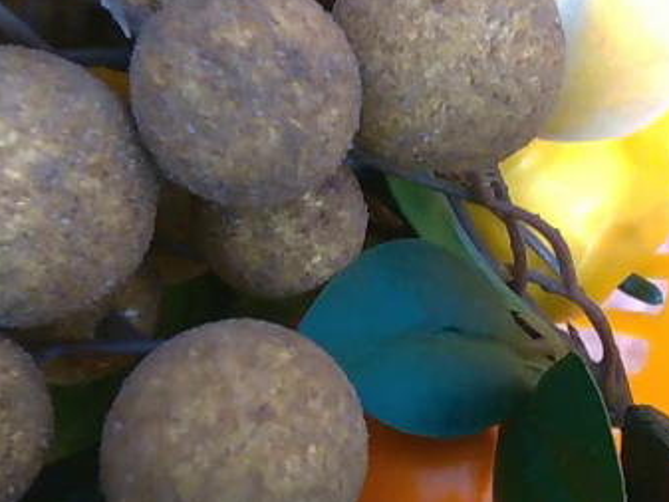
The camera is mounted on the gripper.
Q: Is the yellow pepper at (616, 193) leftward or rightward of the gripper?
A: right
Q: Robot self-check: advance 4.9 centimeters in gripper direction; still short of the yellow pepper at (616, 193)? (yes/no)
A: no
